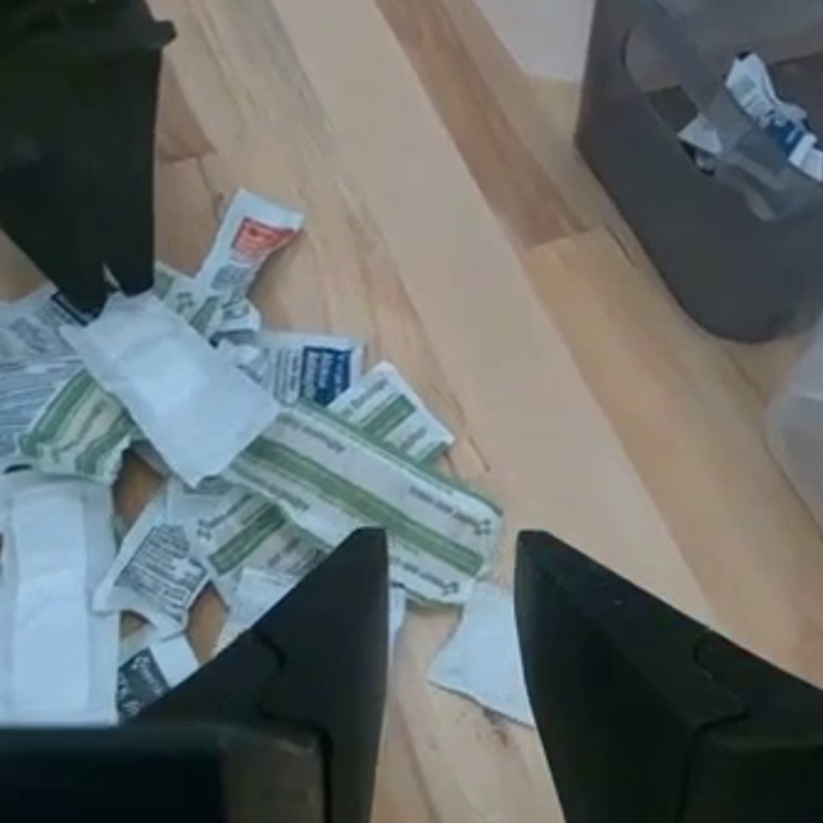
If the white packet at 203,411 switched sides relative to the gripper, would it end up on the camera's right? yes
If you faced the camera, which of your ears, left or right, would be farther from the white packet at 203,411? left
